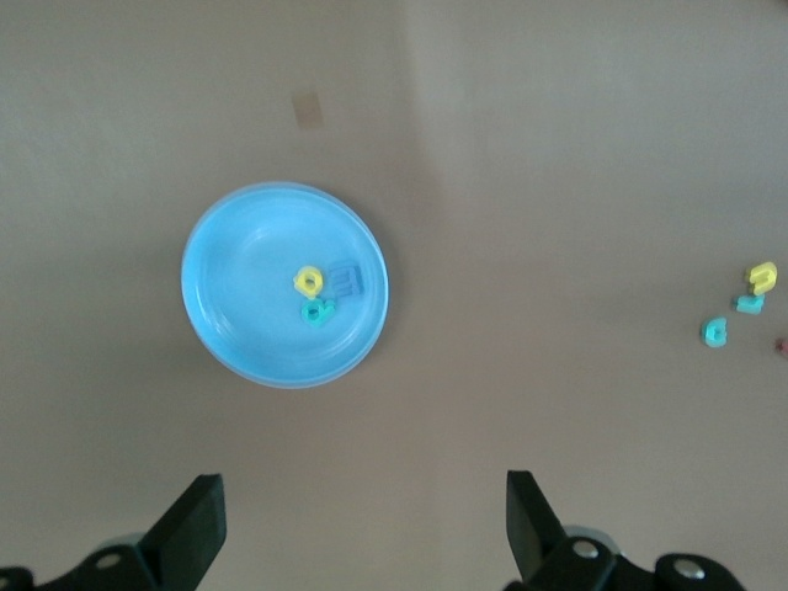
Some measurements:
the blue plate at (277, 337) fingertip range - 34 cm
